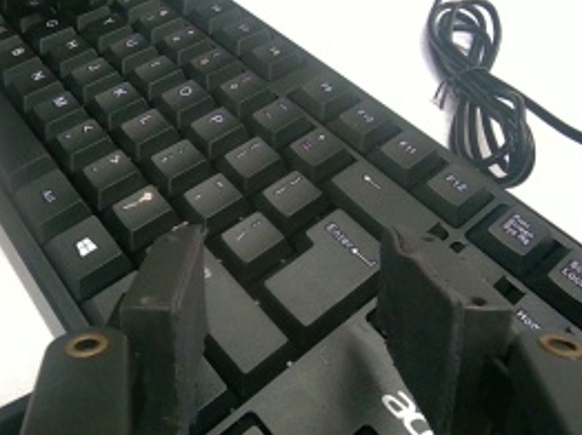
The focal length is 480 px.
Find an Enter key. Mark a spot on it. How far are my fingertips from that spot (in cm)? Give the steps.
Where the fingertips would meet: pixel (288, 264), depth ≈ 11.2 cm
Enter key: pixel (320, 287), depth ≈ 12.6 cm
Ahead = object depth - fingertip depth = 12.6 - 11.2 = 1.4 cm
Right of the fingertips ≈ 1.0 cm
Down from the fingertips ≈ 0.7 cm
Total distance = √(ahead² + right² + down²) = √(1.4² + 1.0² + 0.7²) = 1.9 cm
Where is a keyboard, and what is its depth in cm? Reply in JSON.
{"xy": [141, 116], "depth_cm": 16.4}
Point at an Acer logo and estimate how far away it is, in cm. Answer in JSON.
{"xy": [398, 405], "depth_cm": 11.3}
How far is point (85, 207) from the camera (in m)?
0.144
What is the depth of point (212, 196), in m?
0.143
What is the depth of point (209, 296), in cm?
12.6
